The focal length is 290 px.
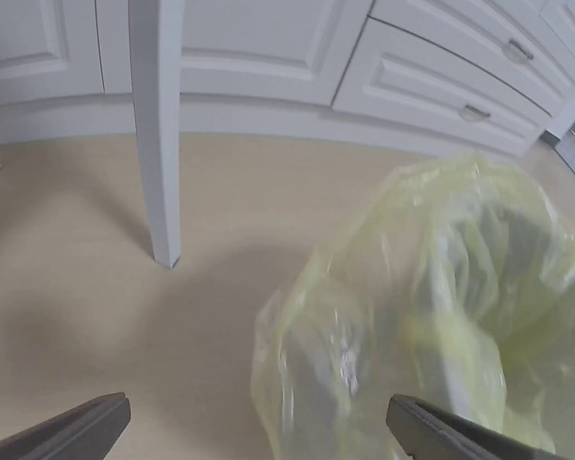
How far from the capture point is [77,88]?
0.358m

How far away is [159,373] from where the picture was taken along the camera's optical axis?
253mm

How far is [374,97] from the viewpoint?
0.545 m

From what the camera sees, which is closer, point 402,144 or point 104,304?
point 104,304

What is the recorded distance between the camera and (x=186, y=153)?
1.555ft

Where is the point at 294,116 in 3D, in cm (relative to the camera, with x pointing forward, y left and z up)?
(54.9, -1.5, 22.3)

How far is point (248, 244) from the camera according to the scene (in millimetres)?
391

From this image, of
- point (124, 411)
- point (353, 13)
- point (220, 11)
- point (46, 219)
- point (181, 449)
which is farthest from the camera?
point (353, 13)

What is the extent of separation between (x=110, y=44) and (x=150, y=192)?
0.937ft

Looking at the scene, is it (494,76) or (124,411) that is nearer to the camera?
(124,411)

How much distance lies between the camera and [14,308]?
0.233 meters

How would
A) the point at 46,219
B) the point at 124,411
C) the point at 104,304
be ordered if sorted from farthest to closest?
the point at 46,219
the point at 104,304
the point at 124,411

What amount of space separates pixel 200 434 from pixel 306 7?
57.0cm

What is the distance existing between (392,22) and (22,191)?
655 millimetres

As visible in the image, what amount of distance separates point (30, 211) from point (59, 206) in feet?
0.153

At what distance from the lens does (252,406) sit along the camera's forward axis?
10.27 inches

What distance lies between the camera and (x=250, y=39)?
399 mm

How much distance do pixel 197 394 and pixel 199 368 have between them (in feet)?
0.091

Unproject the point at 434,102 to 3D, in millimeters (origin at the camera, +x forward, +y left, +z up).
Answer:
(588, -330, 288)

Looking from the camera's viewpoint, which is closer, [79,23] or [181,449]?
[181,449]

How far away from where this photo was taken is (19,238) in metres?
0.287

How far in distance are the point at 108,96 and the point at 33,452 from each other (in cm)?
51.2

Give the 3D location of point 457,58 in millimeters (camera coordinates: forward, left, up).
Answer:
(502, -351, 354)
